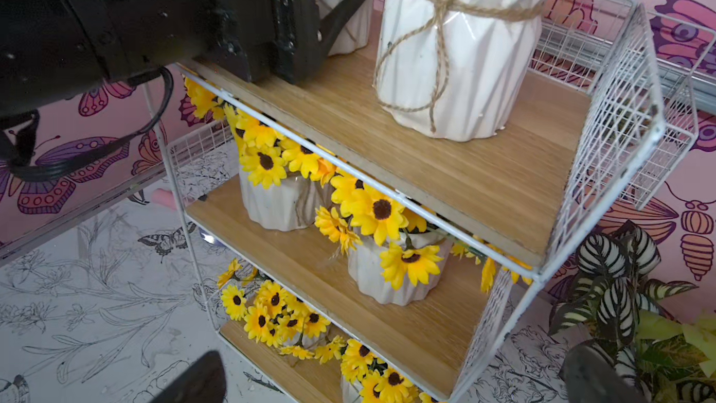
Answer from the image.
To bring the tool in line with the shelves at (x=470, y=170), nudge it right.
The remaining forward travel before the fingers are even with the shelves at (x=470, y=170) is 4.1 inches.
